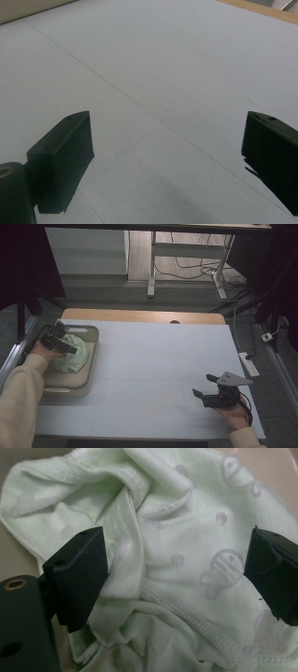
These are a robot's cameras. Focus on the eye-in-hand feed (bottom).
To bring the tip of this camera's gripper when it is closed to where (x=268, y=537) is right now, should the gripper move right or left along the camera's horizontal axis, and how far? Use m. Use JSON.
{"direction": "right", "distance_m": 0.043}

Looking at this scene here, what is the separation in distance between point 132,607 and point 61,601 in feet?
0.11

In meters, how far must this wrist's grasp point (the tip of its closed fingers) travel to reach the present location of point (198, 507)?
0.03

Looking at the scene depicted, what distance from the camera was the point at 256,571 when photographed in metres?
0.09

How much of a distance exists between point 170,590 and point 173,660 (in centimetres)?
3.6

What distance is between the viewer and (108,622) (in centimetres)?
9.5

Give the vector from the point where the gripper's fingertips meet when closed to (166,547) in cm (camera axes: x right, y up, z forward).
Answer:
(-0.3, 0.2, 0.1)

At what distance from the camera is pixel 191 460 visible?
0.11 m

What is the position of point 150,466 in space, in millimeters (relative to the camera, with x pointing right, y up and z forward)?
(1, 48, 103)

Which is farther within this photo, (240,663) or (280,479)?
(280,479)

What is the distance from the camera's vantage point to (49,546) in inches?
3.90

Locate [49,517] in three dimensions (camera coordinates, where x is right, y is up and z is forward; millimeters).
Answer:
(-51, 22, 107)

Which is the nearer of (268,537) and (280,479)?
(268,537)

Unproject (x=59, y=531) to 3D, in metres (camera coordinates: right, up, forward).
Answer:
(-0.045, 0.014, 0.106)

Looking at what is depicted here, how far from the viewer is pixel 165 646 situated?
0.10 metres

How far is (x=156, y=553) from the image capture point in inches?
4.18

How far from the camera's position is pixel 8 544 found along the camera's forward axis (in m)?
0.10

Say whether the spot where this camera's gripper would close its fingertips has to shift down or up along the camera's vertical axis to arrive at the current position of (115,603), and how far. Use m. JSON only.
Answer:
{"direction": "down", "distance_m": 0.025}

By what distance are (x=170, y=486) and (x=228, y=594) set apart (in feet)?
0.22

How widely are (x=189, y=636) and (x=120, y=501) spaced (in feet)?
0.26

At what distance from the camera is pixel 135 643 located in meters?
0.10

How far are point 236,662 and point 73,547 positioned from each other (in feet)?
0.32

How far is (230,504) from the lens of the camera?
11.4cm
